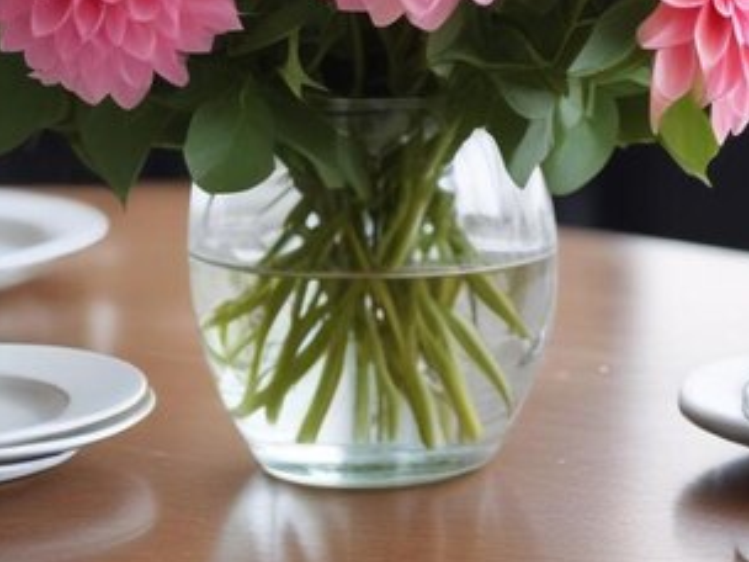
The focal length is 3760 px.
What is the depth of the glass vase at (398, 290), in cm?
143.2
